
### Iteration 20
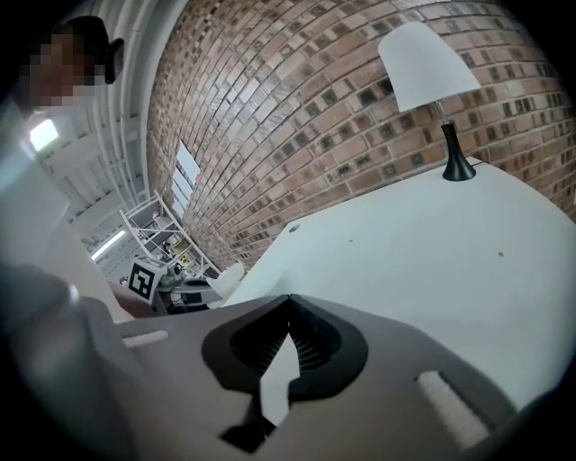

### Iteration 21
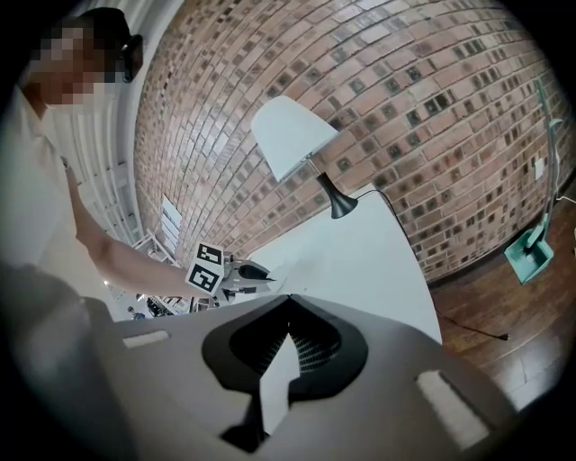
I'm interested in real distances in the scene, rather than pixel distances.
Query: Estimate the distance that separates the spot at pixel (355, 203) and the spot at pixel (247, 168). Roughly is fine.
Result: 48 cm.
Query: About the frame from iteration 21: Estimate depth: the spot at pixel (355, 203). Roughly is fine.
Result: 38 cm.
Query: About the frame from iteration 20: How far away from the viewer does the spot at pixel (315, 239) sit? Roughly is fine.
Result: 41 cm.
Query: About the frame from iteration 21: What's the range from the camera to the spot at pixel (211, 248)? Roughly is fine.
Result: 27 cm.
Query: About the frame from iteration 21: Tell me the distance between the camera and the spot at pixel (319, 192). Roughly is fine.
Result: 52 cm.
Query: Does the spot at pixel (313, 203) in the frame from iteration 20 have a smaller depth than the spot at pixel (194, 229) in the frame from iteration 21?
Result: Yes.
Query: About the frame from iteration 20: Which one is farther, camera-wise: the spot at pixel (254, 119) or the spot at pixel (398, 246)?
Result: The spot at pixel (254, 119).
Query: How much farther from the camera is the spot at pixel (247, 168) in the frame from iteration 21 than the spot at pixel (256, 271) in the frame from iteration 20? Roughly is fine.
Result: 11 cm.
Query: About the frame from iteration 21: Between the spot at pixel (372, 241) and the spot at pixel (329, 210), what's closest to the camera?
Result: The spot at pixel (372, 241).
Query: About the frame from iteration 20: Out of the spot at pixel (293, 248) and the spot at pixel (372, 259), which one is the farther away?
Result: The spot at pixel (293, 248).
